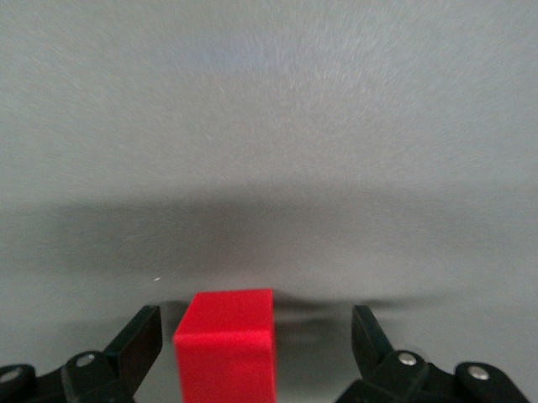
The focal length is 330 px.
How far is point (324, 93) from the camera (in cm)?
13.2
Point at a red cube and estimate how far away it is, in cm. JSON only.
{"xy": [224, 344], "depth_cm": 10.9}
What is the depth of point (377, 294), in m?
0.146
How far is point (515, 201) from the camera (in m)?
0.140
